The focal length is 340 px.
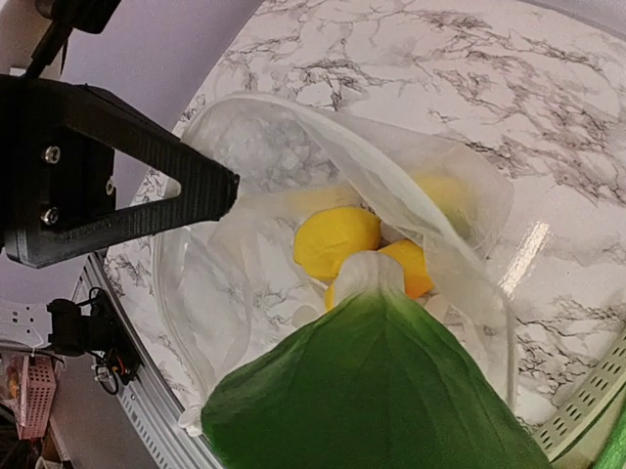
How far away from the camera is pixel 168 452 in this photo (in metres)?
0.407

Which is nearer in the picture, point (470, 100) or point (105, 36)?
point (470, 100)

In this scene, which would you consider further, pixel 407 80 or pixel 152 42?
pixel 152 42

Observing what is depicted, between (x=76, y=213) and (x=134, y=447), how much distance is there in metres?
0.554

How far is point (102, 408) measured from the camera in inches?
20.38

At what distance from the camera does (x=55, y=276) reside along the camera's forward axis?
63.2 centimetres

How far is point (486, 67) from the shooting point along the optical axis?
309 mm

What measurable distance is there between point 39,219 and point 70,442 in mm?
861

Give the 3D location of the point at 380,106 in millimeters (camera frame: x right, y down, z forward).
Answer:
(88, -146, 366)

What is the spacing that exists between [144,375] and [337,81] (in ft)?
1.724

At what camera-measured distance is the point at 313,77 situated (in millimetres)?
430

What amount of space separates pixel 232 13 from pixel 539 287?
0.700m

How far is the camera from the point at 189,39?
56.0 cm

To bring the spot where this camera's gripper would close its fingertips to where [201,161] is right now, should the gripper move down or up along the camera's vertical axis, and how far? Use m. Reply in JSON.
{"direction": "up", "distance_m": 0.074}

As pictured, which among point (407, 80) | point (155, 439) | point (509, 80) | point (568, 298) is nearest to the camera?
point (568, 298)

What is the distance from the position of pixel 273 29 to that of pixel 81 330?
595 mm

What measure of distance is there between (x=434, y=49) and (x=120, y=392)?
71.6 cm

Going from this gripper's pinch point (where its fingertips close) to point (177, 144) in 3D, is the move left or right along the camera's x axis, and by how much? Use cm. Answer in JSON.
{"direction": "left", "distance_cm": 4.1}

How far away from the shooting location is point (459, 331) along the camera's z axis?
0.269 m

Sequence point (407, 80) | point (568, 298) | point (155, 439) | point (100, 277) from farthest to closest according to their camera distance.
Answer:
point (100, 277)
point (155, 439)
point (407, 80)
point (568, 298)

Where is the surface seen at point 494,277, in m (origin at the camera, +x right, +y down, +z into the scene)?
(0.169, 0.040, 0.267)

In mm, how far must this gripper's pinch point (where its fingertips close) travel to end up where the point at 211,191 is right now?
73

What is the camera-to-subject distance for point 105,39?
0.454m

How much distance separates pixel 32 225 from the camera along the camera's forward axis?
0.297 feet

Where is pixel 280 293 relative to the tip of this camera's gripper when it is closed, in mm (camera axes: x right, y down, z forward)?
(-29, 17, 280)

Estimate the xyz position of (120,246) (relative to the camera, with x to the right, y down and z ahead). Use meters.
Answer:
(-0.352, 0.028, 0.581)

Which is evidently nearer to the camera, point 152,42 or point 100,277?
point 152,42
